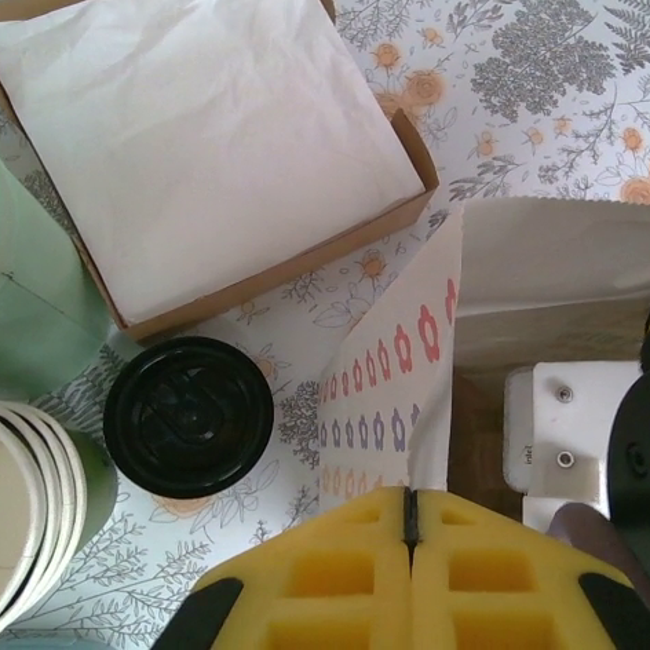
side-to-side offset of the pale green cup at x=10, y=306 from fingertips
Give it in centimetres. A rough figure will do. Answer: left: 16 centimeters
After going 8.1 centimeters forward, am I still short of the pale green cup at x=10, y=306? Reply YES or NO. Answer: YES
